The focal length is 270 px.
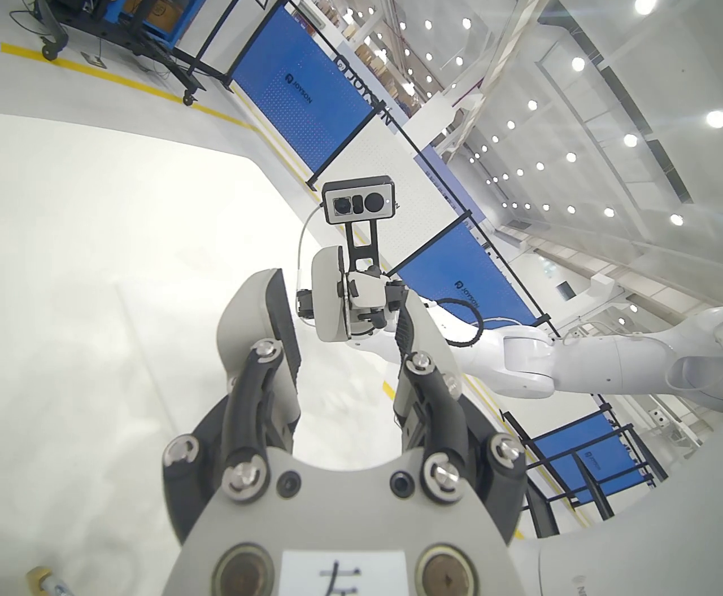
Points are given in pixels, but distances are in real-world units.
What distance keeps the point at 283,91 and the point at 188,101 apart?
117.0 cm

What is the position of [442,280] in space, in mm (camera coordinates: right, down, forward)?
(1054, -212, 3108)

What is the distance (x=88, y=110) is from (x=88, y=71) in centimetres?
41.6

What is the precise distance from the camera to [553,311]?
5281 mm

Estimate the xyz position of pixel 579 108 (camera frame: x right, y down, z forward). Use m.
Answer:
(3.426, -2.856, 3.726)

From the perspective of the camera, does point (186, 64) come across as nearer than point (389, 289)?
No

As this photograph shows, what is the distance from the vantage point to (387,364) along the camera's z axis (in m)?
0.600

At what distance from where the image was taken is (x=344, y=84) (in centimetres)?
261.0

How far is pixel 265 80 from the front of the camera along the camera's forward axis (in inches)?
108.16

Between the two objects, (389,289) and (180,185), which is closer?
(389,289)

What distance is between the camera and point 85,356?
203mm

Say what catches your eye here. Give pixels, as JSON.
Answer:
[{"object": "padlock", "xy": [37, 576]}]

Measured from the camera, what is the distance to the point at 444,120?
186.08 inches

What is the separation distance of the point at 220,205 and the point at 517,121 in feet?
20.863

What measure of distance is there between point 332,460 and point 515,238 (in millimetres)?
6898

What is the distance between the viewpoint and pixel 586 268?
16.762ft

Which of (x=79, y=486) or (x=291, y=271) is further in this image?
(x=291, y=271)

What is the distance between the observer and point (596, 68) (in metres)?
3.108
